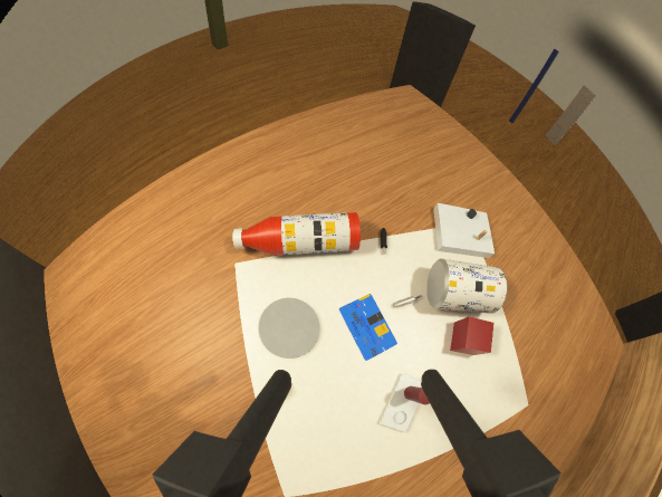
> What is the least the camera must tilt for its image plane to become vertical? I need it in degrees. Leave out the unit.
64
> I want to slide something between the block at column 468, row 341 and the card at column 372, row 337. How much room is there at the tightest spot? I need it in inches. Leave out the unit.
3.4
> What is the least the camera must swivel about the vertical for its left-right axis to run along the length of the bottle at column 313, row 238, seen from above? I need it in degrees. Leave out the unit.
5
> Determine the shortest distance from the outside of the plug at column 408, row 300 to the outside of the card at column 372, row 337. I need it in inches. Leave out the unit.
0.8
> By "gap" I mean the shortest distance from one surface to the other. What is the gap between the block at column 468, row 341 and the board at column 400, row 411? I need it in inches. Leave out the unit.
2.5
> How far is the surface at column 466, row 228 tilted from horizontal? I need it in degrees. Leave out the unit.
0
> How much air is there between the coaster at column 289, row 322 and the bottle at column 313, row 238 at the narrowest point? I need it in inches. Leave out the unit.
2.5
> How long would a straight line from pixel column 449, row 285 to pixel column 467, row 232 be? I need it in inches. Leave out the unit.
5.9
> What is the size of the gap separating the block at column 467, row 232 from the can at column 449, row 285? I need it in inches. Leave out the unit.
1.5
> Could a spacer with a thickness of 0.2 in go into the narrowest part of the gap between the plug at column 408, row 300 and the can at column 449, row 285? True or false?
true
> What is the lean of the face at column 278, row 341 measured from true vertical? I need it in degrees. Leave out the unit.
90
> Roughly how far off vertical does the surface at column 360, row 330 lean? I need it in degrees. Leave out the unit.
90
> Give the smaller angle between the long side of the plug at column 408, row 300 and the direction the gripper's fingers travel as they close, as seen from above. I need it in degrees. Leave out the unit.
19
